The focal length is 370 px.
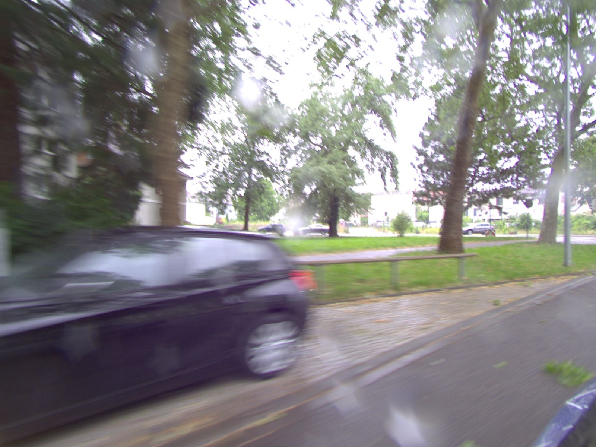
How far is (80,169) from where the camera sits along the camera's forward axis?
14.1m

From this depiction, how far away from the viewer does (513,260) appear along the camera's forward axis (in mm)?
11787

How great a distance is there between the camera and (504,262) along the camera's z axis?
37.5 ft

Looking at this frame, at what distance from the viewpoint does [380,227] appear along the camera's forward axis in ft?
244

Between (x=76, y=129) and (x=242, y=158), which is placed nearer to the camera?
(x=76, y=129)

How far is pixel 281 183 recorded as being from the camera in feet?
130

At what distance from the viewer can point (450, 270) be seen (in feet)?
30.7

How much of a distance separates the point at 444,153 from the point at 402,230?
25.5ft

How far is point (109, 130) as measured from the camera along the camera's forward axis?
10775mm

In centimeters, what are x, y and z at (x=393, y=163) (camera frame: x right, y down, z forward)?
(1020, -616, 3991)

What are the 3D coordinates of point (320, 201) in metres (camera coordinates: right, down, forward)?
(2.08, -2.00, 34.64)

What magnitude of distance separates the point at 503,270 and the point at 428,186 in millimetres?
18288

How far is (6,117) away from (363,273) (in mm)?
11057

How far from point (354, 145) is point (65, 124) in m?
27.4

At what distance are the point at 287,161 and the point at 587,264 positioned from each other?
1009 inches

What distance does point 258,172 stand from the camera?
35.3 metres

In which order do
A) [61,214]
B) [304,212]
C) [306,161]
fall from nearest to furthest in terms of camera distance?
1. [61,214]
2. [306,161]
3. [304,212]

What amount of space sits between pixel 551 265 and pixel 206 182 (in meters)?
35.5

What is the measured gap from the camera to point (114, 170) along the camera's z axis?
35.2 feet

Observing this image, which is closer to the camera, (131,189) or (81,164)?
(81,164)

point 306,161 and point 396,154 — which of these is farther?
point 396,154

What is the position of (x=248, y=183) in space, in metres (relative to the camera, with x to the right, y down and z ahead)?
(-5.18, -4.04, 38.23)

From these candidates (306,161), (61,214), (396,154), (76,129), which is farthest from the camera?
(396,154)
